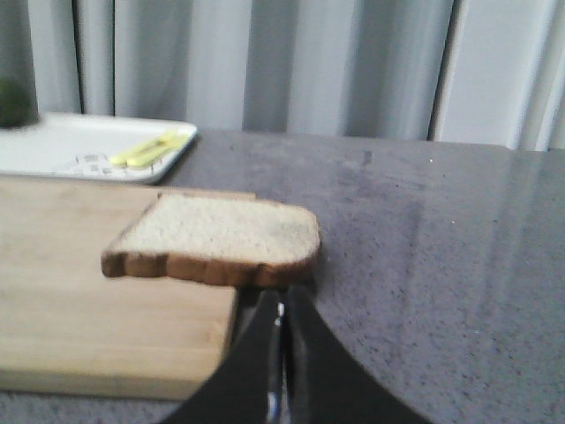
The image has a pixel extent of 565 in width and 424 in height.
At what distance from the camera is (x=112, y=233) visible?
1.118 feet

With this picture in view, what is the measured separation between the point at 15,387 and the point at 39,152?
0.420 m

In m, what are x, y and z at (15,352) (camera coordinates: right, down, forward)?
(-0.130, 0.074, 0.216)

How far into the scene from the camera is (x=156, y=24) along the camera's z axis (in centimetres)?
72.2

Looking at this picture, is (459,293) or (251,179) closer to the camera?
(459,293)

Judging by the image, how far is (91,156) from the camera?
1.825 ft

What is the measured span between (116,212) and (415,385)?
0.887 ft

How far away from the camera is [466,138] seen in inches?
29.12

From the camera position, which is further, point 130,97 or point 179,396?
point 130,97

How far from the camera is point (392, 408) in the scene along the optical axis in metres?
0.064

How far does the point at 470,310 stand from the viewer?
293mm

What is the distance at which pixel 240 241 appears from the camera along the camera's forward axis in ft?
1.006

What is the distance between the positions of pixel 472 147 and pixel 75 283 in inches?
25.39

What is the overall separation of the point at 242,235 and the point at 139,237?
0.234 feet

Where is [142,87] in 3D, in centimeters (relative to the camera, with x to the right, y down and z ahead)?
(-23.6, -19.6, 75.4)

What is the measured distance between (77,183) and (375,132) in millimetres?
510

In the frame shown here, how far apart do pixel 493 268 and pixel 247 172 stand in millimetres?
301

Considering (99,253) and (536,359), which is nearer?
(536,359)

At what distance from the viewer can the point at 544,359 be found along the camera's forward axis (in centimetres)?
25.2

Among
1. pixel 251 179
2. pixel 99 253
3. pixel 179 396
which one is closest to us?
pixel 179 396

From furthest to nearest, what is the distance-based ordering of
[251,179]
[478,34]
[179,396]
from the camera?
[478,34] > [251,179] > [179,396]

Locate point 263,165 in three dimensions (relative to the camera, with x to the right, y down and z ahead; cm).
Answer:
(-2.1, -4.8, 57.4)

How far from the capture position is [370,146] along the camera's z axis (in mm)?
702
